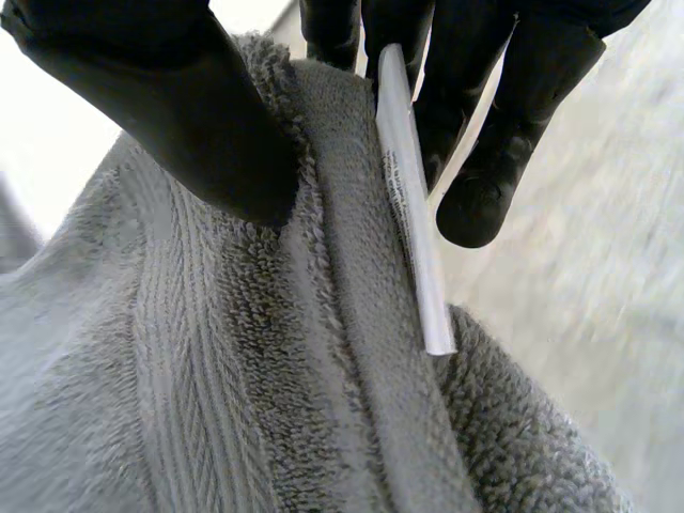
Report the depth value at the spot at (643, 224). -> 490 millimetres
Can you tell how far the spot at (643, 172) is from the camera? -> 515 millimetres
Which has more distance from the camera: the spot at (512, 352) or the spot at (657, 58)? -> the spot at (657, 58)
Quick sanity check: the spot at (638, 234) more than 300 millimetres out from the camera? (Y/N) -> Y
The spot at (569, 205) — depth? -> 534 millimetres
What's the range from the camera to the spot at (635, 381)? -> 431 millimetres
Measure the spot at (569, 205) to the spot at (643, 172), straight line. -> 94 millimetres
